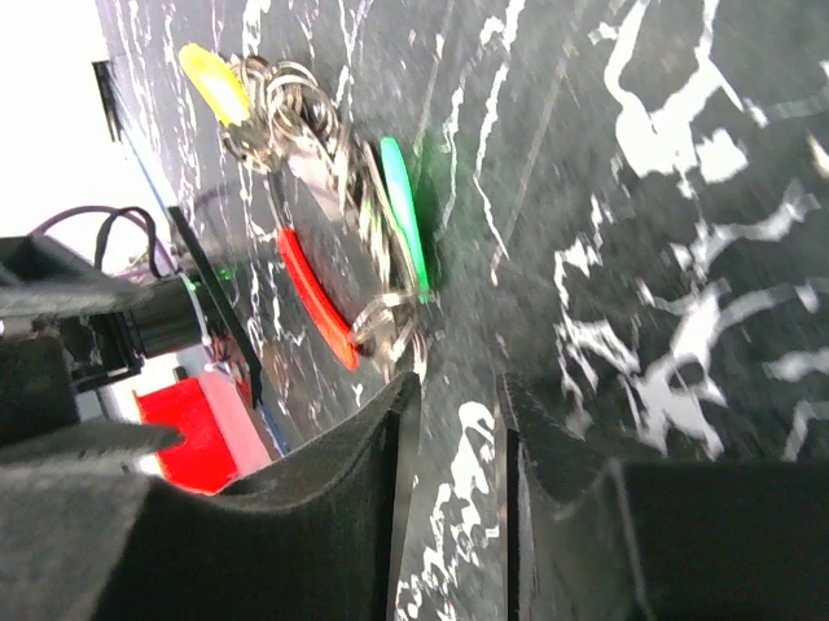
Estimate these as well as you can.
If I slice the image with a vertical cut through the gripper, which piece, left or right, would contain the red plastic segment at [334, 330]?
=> left
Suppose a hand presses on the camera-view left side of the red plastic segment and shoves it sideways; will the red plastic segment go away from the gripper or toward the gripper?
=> toward the gripper
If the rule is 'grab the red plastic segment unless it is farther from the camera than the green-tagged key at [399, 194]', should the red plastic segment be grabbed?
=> no
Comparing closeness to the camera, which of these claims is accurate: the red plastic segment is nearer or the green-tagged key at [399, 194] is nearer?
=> the green-tagged key is nearer
